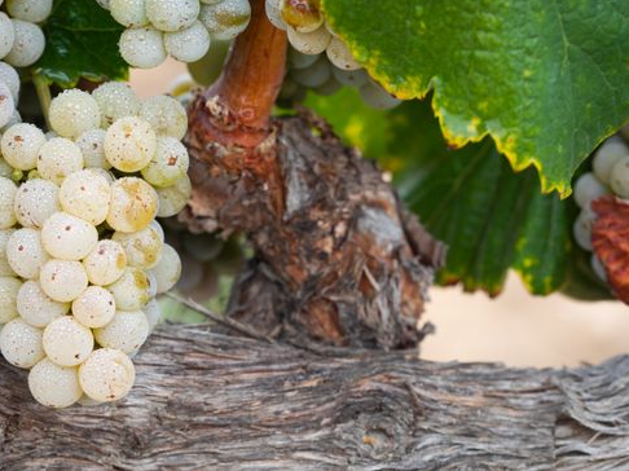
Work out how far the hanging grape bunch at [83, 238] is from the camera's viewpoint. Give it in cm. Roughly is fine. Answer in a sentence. The range from the camera to the hanging grape bunch at [83, 238] is 42 centimeters.
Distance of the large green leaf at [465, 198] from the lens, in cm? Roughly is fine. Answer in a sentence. Along the camera's viewing axis, the large green leaf at [465, 198] is 61 centimeters out.
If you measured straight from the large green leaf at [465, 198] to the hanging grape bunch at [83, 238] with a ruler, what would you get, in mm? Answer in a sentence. The large green leaf at [465, 198] and the hanging grape bunch at [83, 238] are 225 millimeters apart.
